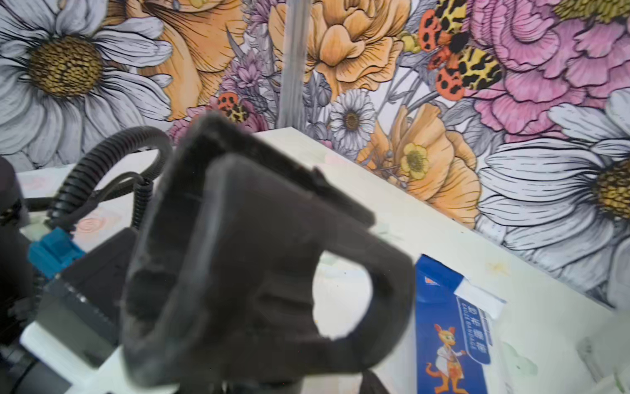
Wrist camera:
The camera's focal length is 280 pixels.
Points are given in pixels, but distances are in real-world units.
The distance separating the spot at (x=325, y=53) and the spot at (x=460, y=188) is roughly 385mm.
The distance separating the spot at (x=293, y=53) and the spot at (x=262, y=25) is roughly 91mm.
The distance separating the spot at (x=497, y=289) and the spot at (x=380, y=120) is roughly 347mm.
The distance between the lens and the spot at (x=497, y=289) is 354mm.
